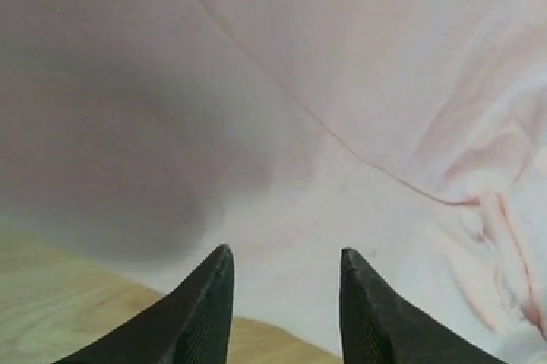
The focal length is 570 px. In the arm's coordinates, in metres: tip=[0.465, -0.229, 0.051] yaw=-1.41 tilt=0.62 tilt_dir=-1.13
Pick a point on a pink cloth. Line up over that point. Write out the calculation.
Pink cloth: at (290, 44)
Spot straight below the gripper: (224, 192)
Error right in the image ≈ 0.021 m
Error up in the image ≈ 0.043 m
Image right, in the arm's axes = (cos(yaw), sin(yaw)) = (cos(-1.41), sin(-1.41)) = (0.160, -0.987)
Image up, in the arm's axes = (-sin(yaw), cos(yaw)) = (0.987, 0.160)
Move = error right * image right + error up * image up = 0.021 * (0.160, -0.987) + 0.043 * (0.987, 0.160) = (0.046, -0.014) m
Target = tip + move = (0.465, -0.229) + (0.046, -0.014) = (0.511, -0.243) m
Distance to move = sqrt(0.046^2 + (-0.014)^2) = 0.048 m
Lined up to begin with (within 0.02 m)? 0.048 >= 0.02, so no
